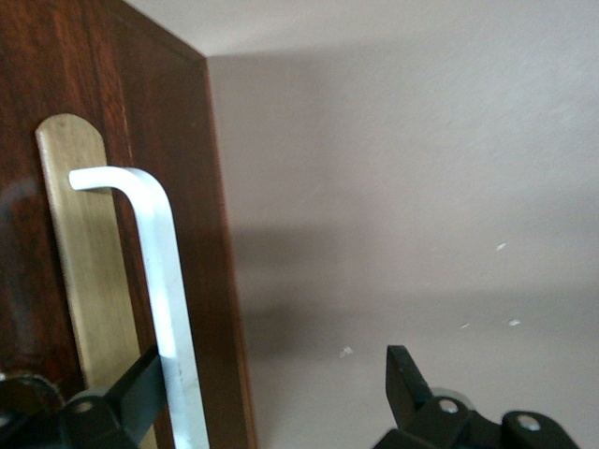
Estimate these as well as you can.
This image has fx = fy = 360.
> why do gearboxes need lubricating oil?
Oil cuts friction and wear between the gear teeth and helps carry away heat.
> Give the 3D distance separating the surface at [264, 335] and the brass plate @ [89, 271]. Tell me briefly.
Roughly 17.5 cm.
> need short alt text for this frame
Black gripper near handle on dark wood
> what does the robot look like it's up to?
reaching for a handle, likely to open a door
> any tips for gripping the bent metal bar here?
close jaws around its straight section
> Ranking the handle @ [168, 281] and the surface at [264, 335] by distance from the camera, which comes out farther? Answer in a sentence.
The surface at [264, 335], it's more distant.
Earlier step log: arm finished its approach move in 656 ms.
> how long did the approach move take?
656 ms
